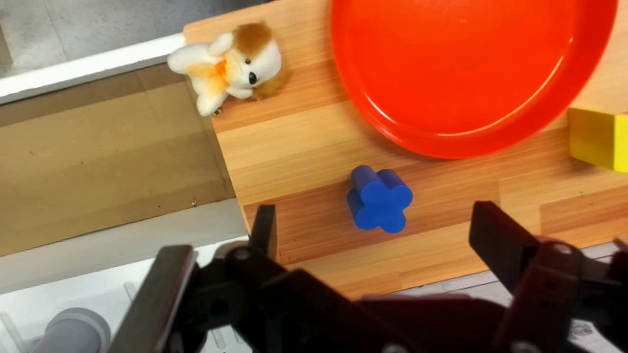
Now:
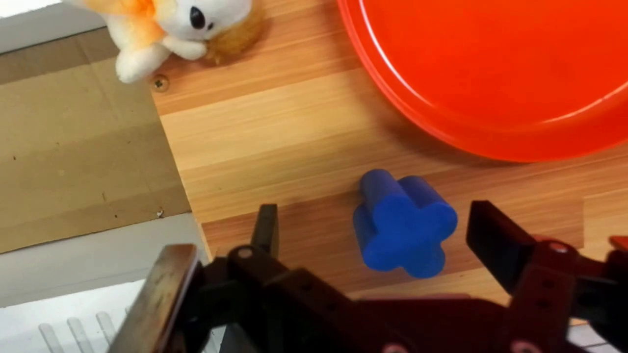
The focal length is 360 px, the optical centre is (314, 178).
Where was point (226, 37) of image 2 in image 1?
[266, 85]
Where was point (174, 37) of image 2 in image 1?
[234, 87]
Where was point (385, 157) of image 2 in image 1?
[368, 157]
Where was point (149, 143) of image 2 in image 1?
[188, 149]
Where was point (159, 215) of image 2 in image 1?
[193, 205]
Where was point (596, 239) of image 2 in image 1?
[509, 207]
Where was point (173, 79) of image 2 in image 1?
[226, 109]
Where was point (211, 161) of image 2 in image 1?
[251, 163]
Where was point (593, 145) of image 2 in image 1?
[498, 147]
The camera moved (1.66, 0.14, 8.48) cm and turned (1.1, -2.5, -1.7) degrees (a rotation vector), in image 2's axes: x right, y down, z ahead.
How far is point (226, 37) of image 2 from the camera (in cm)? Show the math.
In image 1: (266, 85)
Lens distortion: small
Corrected for the turn = (266, 85) rotated by (-1.1, 2.5, 1.7) degrees = (285, 92)
Disparity in x = 285 - 226 = 59 px
Pixels from centre = 285 - 314 = -29 px
Depth = (focal length × move right - pixels from centre × move ahead) / disparity = (360 × 1.66 - (-29) × 8.48) / 59 = (597.6 - (-245.92)) / 59 = 843.52 / 59 = 14.3 cm
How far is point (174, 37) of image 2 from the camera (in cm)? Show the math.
In image 1: (234, 87)
Lens distortion: small
Corrected for the turn = (234, 87) rotated by (-1.1, 2.5, 1.7) degrees = (253, 93)
Disparity in x = 253 - 174 = 79 px
Pixels from centre = 253 - 314 = -61 px
Depth = (focal length × move right - pixels from centre × move ahead) / disparity = (360 × 1.66 - (-61) × 8.48) / 79 = (597.6 - (-517.28)) / 79 = 1114.88 / 79 = 14.1 cm
